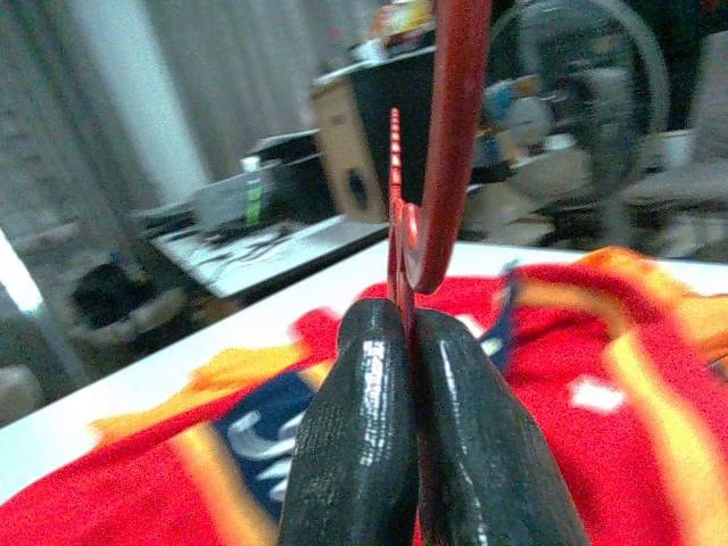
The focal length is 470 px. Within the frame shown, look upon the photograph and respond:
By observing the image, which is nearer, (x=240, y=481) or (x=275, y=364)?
(x=240, y=481)

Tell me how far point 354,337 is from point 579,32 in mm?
1028

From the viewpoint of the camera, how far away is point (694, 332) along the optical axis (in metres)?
0.283

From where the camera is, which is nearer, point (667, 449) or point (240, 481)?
point (667, 449)

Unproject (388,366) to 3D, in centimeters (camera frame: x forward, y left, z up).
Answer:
(6.8, -0.3, -1.4)

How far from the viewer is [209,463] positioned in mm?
311

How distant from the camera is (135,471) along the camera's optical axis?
0.334 metres

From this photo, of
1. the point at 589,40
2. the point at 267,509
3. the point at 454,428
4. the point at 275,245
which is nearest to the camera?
the point at 454,428

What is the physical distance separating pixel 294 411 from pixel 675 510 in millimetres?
232

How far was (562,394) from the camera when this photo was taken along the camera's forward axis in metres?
0.226

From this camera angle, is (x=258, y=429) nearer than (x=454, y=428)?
No

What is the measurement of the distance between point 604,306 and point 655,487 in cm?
17.3

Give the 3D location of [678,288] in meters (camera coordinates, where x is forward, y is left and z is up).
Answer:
(0.344, -0.235, -0.012)

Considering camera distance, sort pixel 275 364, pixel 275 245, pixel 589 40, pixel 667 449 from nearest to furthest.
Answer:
pixel 667 449 → pixel 275 364 → pixel 589 40 → pixel 275 245

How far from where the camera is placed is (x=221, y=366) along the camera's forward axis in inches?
21.52

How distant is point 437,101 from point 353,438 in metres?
0.043

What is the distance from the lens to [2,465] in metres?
0.506

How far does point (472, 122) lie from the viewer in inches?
2.12

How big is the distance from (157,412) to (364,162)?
747 mm

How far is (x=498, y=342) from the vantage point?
0.277 meters

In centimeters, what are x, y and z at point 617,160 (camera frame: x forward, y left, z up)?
(95.6, -52.5, 23.4)

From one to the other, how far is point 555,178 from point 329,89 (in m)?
0.568

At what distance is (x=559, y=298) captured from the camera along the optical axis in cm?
33.8
